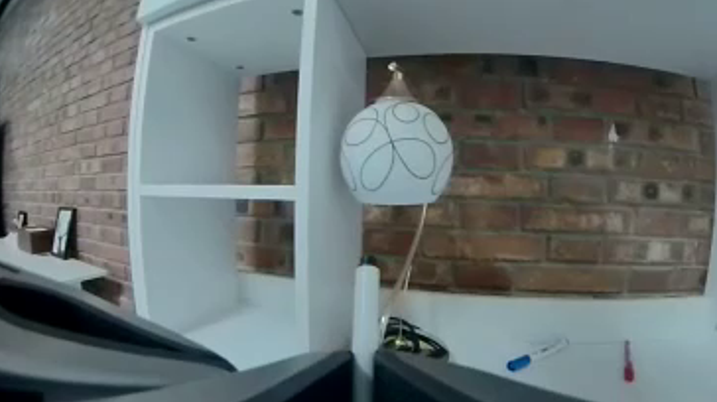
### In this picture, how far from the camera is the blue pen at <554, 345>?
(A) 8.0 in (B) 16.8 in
(B) 16.8 in

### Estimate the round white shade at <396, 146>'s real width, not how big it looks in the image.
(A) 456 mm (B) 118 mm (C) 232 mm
(B) 118 mm

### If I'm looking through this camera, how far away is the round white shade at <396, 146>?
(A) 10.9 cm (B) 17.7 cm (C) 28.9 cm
(C) 28.9 cm

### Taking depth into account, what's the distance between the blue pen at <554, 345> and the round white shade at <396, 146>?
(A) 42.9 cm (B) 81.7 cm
(A) 42.9 cm

